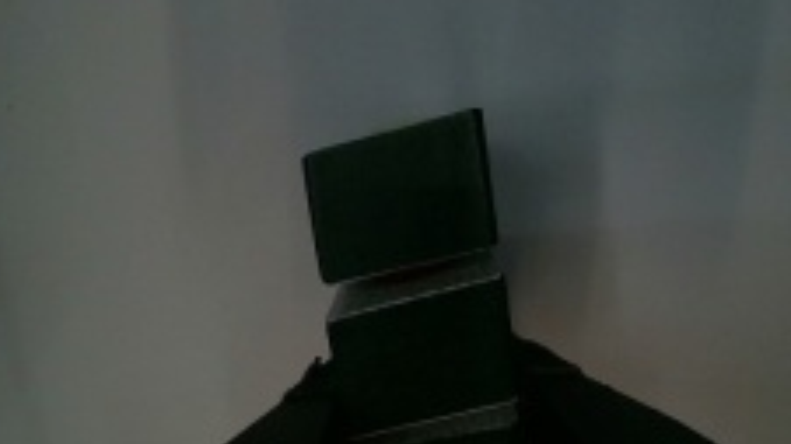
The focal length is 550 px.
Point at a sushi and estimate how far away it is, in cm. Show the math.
Pixel: (407, 211)
Opposite edges: (314, 217), (488, 177)
Span in pixels = sqrt((488 - 314)^2 + (217 - 177)^2) = 179 px
Physical span: about 3.3 cm
Depth = focal length * physical span / span in pixels = 550 * 3.3 / 179 = 10.1 cm
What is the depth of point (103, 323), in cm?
18.2
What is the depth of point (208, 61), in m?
0.154
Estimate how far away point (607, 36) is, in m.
0.130
